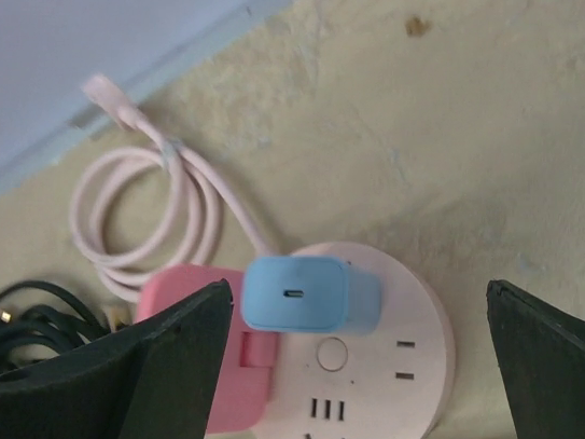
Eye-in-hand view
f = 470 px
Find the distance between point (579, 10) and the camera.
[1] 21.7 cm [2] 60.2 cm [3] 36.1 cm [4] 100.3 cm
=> [1] 21.7 cm
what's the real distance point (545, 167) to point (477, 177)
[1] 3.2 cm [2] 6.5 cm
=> [1] 3.2 cm
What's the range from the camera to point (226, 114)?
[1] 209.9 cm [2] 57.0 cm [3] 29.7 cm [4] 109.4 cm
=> [3] 29.7 cm
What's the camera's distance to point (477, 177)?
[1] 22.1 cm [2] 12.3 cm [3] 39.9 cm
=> [1] 22.1 cm
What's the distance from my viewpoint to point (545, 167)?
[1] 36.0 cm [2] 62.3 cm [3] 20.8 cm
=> [3] 20.8 cm
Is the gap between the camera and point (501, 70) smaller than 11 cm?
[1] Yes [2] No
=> [2] No
